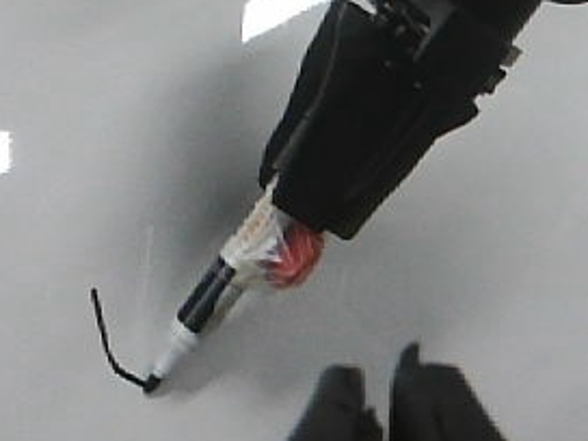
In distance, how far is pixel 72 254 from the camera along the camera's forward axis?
398 mm

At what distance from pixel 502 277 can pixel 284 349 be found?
11.7 centimetres

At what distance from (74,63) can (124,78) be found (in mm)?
19

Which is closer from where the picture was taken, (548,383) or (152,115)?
(152,115)

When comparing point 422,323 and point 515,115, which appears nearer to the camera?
point 422,323

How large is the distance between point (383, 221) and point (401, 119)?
11.1 centimetres

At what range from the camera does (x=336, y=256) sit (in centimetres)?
44.6

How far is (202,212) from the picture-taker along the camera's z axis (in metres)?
0.426

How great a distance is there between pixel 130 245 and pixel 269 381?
3.06 inches

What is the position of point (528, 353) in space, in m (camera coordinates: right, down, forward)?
(0.111, 0.063, 0.495)

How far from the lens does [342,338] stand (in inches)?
17.50

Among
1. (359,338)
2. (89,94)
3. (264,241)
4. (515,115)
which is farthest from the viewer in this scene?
(515,115)

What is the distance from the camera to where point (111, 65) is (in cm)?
41.3

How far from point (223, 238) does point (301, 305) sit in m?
0.042

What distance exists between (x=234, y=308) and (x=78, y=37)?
119 mm

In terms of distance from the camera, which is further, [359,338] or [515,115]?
[515,115]

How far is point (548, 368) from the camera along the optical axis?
0.502 m

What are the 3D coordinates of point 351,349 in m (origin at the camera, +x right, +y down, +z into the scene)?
(0.024, 0.054, 0.446)

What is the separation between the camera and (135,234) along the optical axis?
41.1cm

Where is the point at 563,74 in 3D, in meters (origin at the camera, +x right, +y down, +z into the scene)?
(0.133, -0.072, 0.515)

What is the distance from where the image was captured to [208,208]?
1.402 ft

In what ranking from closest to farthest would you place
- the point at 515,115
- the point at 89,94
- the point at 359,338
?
the point at 89,94
the point at 359,338
the point at 515,115

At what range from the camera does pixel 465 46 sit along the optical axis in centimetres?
31.5
